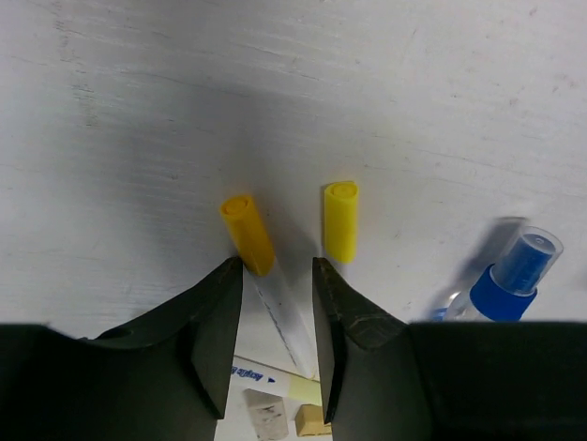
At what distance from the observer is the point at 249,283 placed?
0.515ft

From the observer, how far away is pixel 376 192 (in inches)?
5.43

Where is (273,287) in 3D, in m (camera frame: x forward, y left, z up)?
(0.159, 0.009, -0.029)

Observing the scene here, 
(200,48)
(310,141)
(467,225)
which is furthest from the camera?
(467,225)

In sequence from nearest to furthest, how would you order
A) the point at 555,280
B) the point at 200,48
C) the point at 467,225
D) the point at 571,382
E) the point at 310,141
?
the point at 571,382 → the point at 200,48 → the point at 310,141 → the point at 467,225 → the point at 555,280

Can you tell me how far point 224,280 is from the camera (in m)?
0.115

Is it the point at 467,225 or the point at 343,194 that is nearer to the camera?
the point at 343,194

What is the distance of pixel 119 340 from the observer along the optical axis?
6.4 centimetres

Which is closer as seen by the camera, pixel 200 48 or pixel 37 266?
pixel 200 48

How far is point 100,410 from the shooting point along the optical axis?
1.87 inches

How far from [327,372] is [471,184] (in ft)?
0.310

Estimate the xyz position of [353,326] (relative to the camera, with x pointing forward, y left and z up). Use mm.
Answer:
(78, -13, -22)

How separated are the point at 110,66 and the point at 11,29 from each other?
2.2 cm

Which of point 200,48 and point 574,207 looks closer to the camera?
point 200,48

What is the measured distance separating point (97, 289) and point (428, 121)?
13.9cm

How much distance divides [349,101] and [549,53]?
6.4cm

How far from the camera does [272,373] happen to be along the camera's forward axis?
0.671 ft

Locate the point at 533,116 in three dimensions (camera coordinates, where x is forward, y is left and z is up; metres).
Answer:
(0.128, -0.083, 0.036)

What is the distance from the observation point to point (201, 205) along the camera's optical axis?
0.129m

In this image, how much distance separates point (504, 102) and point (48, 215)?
157mm

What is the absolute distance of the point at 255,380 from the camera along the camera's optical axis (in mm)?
201

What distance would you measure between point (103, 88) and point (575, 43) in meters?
0.140

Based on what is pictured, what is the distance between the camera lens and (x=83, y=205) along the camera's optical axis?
0.397 ft
